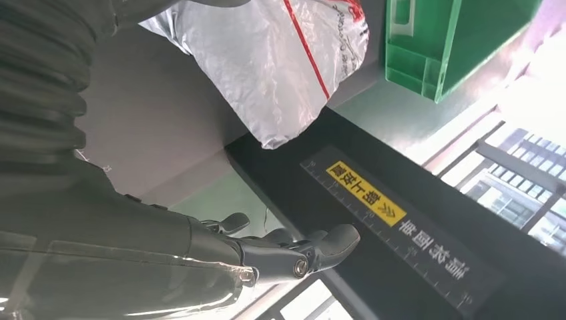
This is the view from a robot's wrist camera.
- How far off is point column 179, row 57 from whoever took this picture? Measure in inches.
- approximately 9.9 in
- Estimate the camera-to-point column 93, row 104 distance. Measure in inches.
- approximately 9.1 in
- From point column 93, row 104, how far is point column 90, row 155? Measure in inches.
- approximately 2.0 in
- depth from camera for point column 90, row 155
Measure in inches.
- approximately 10.1 in
